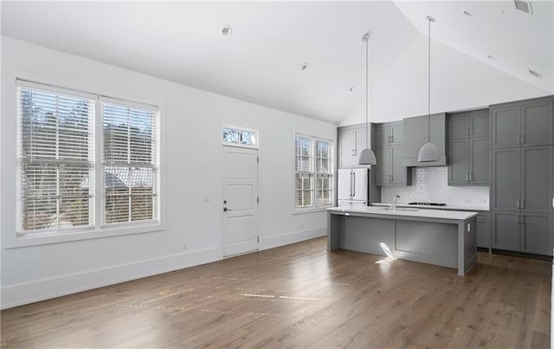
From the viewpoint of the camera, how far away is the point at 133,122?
459cm

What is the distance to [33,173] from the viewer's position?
3717mm

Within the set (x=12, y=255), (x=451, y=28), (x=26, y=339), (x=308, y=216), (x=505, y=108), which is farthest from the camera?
(x=308, y=216)

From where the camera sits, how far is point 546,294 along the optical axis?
3.77 meters

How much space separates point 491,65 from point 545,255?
139 inches

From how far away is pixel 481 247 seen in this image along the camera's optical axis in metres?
6.10

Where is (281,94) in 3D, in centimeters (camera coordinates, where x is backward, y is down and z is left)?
(-635, -161, -10)

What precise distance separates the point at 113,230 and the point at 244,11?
3.44 m

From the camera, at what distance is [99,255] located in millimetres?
4180

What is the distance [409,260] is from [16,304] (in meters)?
5.53

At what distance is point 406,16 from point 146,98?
4.66m

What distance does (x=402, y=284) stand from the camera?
4.18 meters

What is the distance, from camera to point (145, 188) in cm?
473

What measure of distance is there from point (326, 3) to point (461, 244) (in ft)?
13.2

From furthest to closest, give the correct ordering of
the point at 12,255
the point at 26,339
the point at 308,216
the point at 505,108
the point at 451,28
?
the point at 308,216
the point at 505,108
the point at 451,28
the point at 12,255
the point at 26,339

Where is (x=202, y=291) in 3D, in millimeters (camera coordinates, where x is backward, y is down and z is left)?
(-3996, 1492, 945)

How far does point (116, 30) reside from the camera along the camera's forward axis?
3.82 m

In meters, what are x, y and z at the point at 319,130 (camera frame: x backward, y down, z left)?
(-7.87, -1.11, -1.08)

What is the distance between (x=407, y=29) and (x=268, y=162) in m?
3.77

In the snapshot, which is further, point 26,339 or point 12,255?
point 12,255

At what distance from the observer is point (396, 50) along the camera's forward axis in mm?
6676

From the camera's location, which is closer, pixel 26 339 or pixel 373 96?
pixel 26 339

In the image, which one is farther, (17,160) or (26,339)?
(17,160)
